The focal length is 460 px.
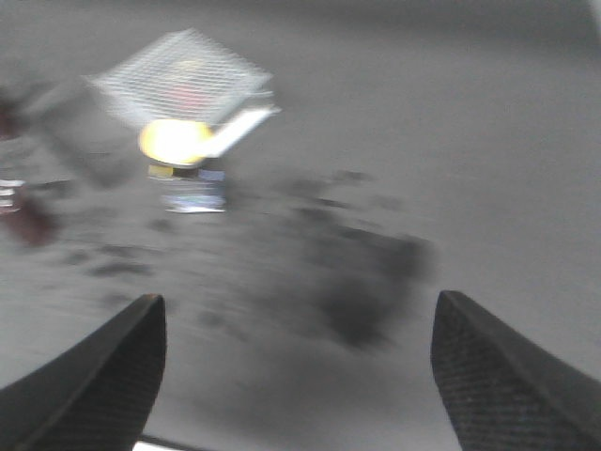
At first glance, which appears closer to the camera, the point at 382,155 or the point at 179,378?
the point at 179,378

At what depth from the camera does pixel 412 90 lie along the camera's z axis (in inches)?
17.85

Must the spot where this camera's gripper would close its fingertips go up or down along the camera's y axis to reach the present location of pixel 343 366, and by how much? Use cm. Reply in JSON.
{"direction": "down", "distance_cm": 7.5}

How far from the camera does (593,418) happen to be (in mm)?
67

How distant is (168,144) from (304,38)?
238mm

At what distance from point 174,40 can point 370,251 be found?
0.315 meters

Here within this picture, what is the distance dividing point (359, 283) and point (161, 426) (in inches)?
6.44

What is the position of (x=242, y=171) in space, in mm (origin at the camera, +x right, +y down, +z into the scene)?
(-50, -34, 404)

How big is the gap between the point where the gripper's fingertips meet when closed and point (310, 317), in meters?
0.219

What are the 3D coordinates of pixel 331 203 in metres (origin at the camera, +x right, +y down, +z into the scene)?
(0.026, -0.006, 0.386)

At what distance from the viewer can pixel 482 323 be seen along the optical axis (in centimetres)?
9.9

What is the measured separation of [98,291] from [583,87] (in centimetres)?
46.9

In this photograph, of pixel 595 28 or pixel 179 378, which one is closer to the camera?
pixel 179 378

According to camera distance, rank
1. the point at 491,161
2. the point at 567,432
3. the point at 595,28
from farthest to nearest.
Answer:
the point at 595,28 > the point at 491,161 > the point at 567,432

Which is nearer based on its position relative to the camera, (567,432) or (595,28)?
(567,432)

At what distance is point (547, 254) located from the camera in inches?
14.07

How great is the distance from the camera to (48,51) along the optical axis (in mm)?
496

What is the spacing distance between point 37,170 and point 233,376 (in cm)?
25.5

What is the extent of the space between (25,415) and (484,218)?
14.22 inches

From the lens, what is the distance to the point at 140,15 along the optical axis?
526 mm

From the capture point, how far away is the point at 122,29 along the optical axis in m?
0.513

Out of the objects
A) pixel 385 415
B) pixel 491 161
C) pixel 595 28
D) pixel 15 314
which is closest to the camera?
pixel 385 415

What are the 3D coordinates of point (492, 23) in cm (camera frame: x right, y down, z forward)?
(20.7, -20.2, 50.5)

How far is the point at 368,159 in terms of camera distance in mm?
409

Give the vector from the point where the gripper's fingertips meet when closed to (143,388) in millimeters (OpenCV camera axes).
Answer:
(-35, 9, -17)

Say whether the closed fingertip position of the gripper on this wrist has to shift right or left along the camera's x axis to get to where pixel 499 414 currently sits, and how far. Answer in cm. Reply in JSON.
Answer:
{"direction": "right", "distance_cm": 3.7}

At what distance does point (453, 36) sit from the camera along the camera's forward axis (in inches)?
19.53
